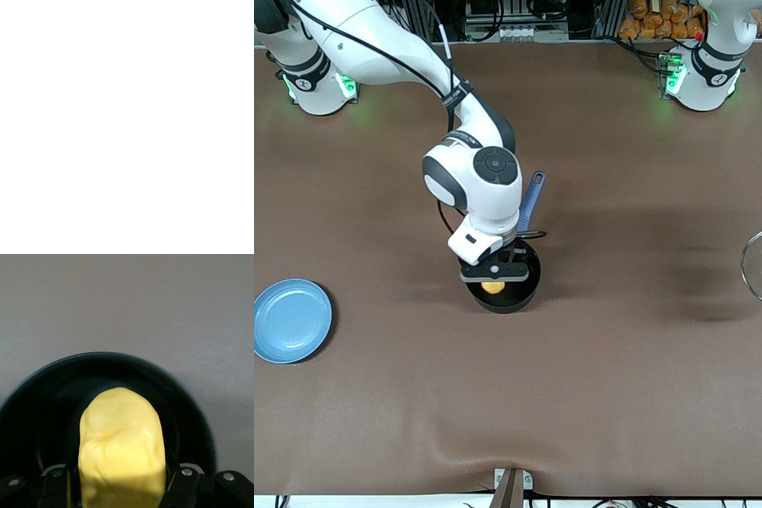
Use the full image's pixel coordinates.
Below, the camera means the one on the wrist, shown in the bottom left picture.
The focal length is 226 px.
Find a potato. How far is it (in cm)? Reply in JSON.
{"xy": [120, 445], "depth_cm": 12.1}
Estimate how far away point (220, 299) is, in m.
0.26
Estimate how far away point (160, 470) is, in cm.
12.4
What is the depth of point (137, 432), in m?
0.13
